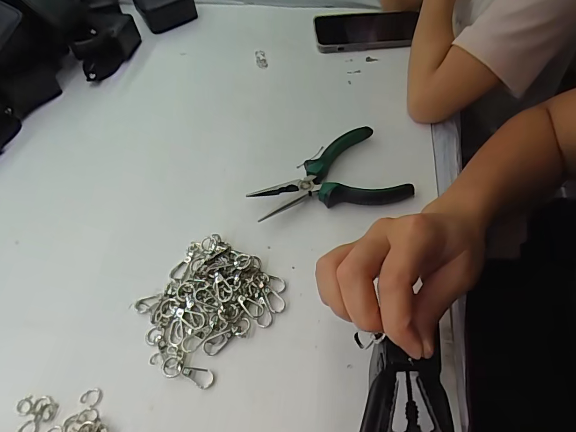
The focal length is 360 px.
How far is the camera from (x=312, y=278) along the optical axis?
31.5 cm

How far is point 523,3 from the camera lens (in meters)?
0.32

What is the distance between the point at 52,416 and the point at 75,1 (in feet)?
1.54

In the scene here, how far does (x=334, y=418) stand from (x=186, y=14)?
1.869 feet

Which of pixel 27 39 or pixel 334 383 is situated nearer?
pixel 334 383

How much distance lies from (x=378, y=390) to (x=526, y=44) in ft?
1.17

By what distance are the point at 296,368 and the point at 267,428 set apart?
44 mm

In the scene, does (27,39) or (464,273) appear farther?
(27,39)

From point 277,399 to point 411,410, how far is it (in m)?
0.12

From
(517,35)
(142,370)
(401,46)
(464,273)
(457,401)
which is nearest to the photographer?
(464,273)

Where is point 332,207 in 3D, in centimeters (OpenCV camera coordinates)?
(4.6, -0.8, 35.3)

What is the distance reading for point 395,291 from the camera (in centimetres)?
17.5

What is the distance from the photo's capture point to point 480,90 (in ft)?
1.20

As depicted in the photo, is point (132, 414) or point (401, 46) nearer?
point (132, 414)

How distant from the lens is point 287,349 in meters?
0.28

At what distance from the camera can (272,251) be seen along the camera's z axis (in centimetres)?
33.4

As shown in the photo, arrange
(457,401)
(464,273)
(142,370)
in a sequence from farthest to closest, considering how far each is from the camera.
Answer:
(142,370), (457,401), (464,273)

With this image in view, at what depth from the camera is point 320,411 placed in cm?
25.6

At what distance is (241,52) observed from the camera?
50.9 cm

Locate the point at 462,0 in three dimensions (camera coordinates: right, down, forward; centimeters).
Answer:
(21.4, -26.2, 42.1)

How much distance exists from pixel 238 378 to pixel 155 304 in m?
0.10

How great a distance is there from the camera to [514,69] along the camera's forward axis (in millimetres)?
354

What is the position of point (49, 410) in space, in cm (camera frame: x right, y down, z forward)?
(-16.9, 14.0, 27.4)
